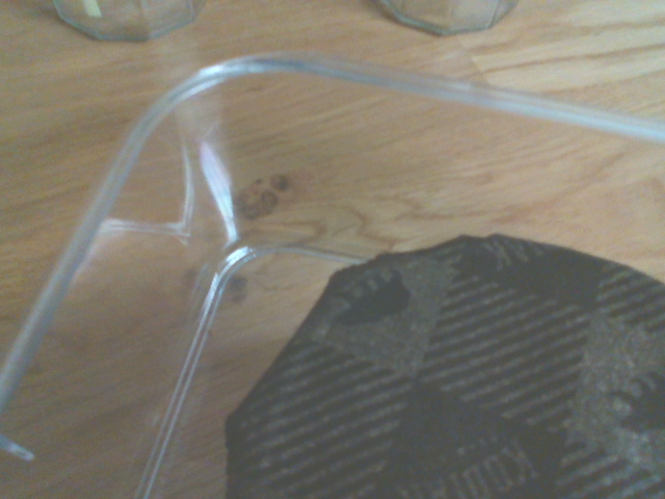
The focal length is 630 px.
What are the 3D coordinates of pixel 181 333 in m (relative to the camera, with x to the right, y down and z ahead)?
(-0.053, 0.031, 0.221)

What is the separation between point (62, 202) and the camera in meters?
0.248

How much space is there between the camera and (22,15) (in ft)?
0.988

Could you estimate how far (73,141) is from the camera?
0.264 meters

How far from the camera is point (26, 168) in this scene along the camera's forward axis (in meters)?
0.255

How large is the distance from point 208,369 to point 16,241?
9.0 cm

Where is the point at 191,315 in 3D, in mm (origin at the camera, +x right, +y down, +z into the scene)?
(-51, 26, 224)

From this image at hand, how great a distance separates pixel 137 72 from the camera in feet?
0.945

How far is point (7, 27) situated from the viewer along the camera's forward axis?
0.295 m

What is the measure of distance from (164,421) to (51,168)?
0.117m

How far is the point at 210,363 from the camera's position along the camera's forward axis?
8.50 inches

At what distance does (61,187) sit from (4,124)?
4.3 cm

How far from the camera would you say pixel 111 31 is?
0.963 feet

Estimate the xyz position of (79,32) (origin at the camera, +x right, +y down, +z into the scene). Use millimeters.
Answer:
(-120, -99, 299)

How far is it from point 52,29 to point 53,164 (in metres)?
0.081

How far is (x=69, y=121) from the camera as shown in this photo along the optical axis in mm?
270
